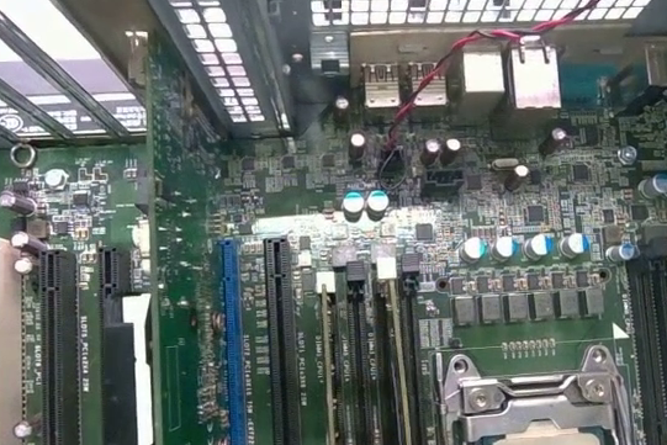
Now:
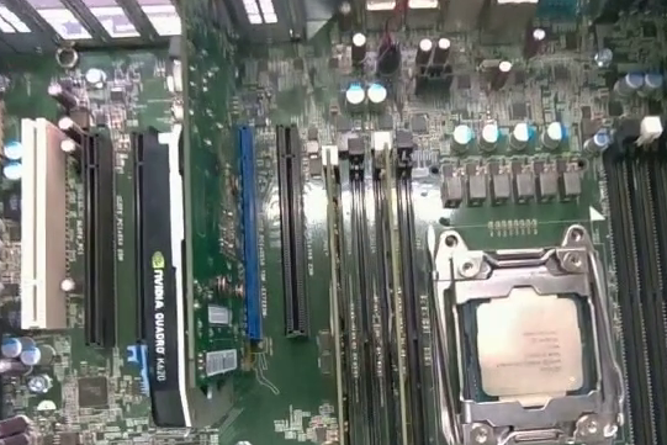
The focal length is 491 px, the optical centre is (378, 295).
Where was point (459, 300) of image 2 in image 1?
[470, 437]
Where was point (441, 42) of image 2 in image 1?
[450, 143]
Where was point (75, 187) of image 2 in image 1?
[33, 307]
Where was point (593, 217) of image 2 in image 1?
[616, 335]
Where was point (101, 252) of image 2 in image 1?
[62, 390]
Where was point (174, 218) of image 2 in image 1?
[141, 420]
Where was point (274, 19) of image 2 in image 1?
[260, 117]
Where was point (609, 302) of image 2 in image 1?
[634, 431]
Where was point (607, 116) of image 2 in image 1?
[630, 220]
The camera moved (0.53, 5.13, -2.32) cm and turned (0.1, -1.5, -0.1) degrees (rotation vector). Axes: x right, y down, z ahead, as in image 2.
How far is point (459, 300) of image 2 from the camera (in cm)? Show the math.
Match in image 1: (470, 437)
Lens distortion: small
Corrected for the turn = (470, 437) rotated by (-0.1, 1.5, 0.1) degrees = (483, 439)
Parallax in y = 439 − 300 = 139 px
Pixels from centre = 439 − 295 = 144 px
Depth = (focal length × move down − pixels from centre × move ahead) / parallax = (491 × 5.13 − 144 × (-2.32)) / 139 = (2518.83 − (-334.08)) / 139 = 2852.91 / 139 = 20.5 cm
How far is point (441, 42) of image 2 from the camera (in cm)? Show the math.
Match in image 1: (450, 143)
Lens distortion: small
Corrected for the turn = (450, 143) rotated by (-0.1, 1.5, 0.1) degrees = (463, 143)
Parallax in y = 143 − 42 = 101 px
Pixels from centre = 143 − 295 = -152 px
Depth = (focal length × move down − pixels from centre × move ahead) / parallax = (491 × 5.13 − (-152) × (-2.32)) / 101 = (2518.83 − 352.64) / 101 = 2166.19 / 101 = 21.4 cm
